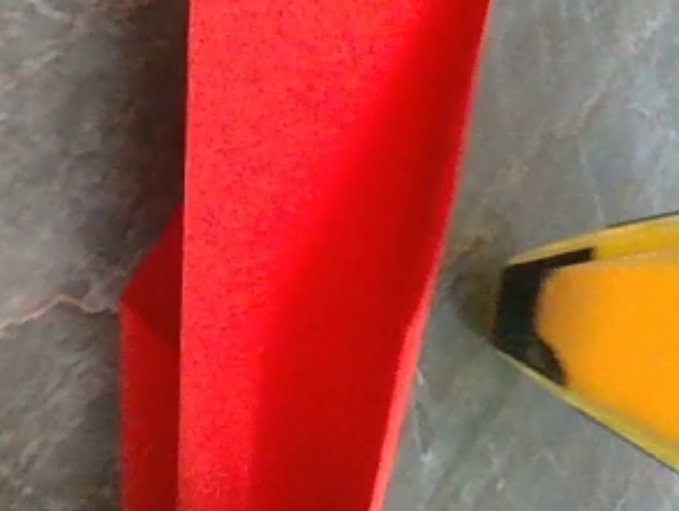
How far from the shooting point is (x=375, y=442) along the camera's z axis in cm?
13.1

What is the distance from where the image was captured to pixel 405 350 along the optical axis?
13.6cm

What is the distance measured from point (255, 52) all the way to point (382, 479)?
65 mm

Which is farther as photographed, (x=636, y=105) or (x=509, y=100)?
(x=636, y=105)

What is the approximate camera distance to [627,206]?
0.220 meters

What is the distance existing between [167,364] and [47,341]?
16mm

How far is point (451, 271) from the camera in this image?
0.156m

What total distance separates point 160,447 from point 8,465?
0.019 m

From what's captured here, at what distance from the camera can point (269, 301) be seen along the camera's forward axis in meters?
0.111

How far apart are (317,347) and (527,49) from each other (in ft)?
0.277

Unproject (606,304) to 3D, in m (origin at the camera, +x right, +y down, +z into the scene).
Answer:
(0.035, 0.007, 0.131)

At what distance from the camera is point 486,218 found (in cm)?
16.5

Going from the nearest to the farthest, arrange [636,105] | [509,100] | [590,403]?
[590,403] → [509,100] → [636,105]

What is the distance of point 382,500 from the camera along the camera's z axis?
0.447ft

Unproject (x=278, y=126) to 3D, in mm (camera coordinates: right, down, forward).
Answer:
(-8, -16, 111)

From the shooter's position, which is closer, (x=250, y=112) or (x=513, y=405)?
(x=250, y=112)

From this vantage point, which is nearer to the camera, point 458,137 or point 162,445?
point 162,445

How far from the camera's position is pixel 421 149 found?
0.448ft

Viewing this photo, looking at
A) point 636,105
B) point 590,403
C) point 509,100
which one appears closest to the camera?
point 590,403

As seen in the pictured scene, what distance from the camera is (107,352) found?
0.319ft

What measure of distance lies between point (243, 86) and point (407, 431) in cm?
6.7

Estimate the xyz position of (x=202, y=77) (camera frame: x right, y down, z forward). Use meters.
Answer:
(-0.015, -0.020, 0.101)

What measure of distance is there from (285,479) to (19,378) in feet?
0.132
